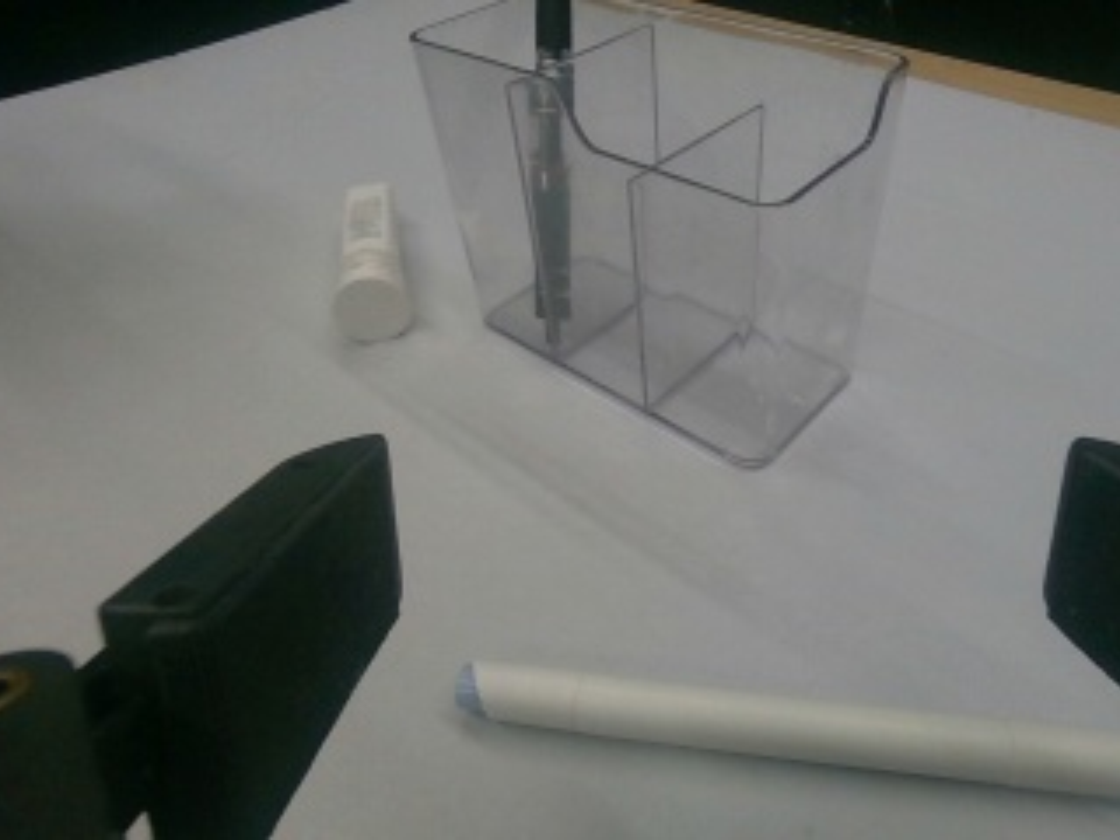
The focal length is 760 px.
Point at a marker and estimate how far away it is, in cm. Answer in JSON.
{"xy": [806, 726], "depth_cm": 15.9}
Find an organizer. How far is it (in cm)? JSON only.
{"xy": [684, 225], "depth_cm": 18.5}
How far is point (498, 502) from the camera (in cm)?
22.3
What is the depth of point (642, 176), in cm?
18.4
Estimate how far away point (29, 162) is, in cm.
40.9
